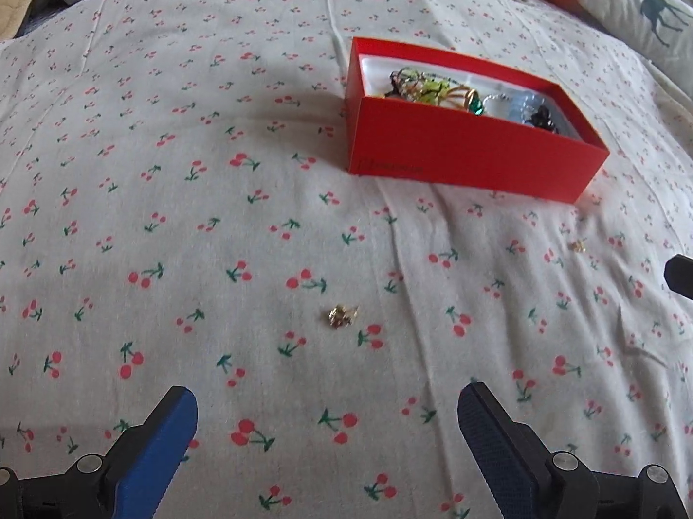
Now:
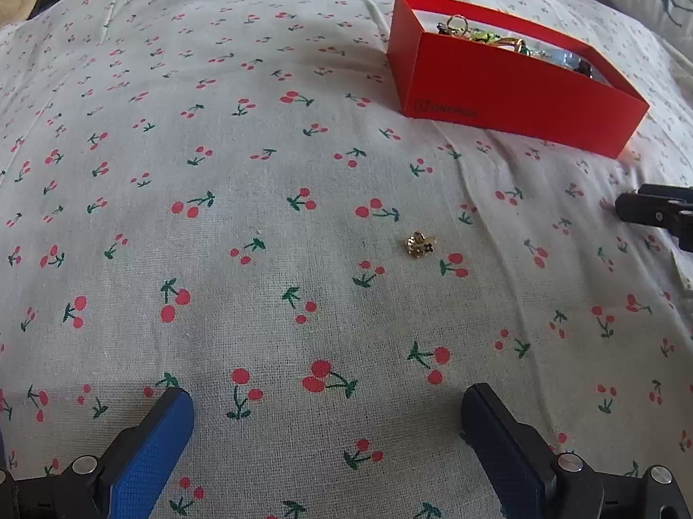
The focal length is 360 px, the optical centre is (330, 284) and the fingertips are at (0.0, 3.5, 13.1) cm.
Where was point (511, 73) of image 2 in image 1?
[456, 131]
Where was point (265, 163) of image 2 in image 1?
[209, 236]
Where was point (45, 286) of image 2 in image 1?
[27, 337]
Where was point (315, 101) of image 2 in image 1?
[261, 165]
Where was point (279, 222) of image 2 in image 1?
[218, 294]
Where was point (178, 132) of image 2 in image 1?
[138, 196]
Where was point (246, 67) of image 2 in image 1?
[204, 121]
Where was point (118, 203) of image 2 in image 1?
[85, 268]
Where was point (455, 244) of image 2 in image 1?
[376, 315]
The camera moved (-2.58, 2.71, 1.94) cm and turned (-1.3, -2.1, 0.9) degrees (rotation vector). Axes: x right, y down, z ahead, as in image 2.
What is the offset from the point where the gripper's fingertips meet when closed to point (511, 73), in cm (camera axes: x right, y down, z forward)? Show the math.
Same point in image 1: (456, 131)
Lens distortion: too large to triangulate
Depth ≈ 15.9 cm
Right of the camera ≈ 10.3 cm
Down from the camera ≈ -12.0 cm
Offset = (right, down, depth) - fingertips = (10.3, -12.0, 15.9) - (0.0, 3.5, 13.1) = (10.3, -15.5, 2.8) cm
Between the fingers? no
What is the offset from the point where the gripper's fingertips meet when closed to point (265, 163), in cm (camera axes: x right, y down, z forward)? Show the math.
Same point in image 1: (209, 236)
Lens distortion: small
Without the rotation = (209, 236) rotated by (1.3, 2.1, -0.9) degrees = (222, 230)
Disparity in y = 230 - 163 = 67 px
Pixels from centre = 230 - 284 = -54 px
Depth = (focal length · move down - pixels from centre · move ahead) / disparity = (360 · 2.71 - (-54) · 1.94) / 67 = (975.6 - (-104.76)) / 67 = 1080.36 / 67 = 16.1 cm
Right of the camera ≈ -3.1 cm
Down from the camera ≈ -5.7 cm
Offset = (right, down, depth) - fingertips = (-3.1, -5.7, 16.1) - (0.0, 3.5, 13.1) = (-3.1, -9.2, 3.0) cm
Between the fingers? no
